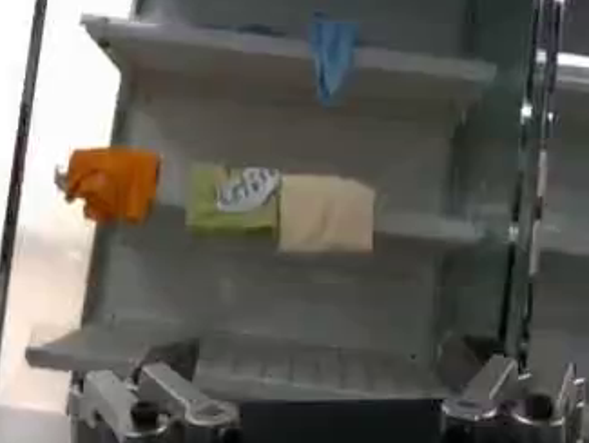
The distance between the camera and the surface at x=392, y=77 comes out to one hundred thirty centimetres.
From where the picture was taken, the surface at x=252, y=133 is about one hundred sixty-one centimetres away.
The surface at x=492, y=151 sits one hundred twenty-four centimetres from the camera.
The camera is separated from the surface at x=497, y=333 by one hundred twelve centimetres.
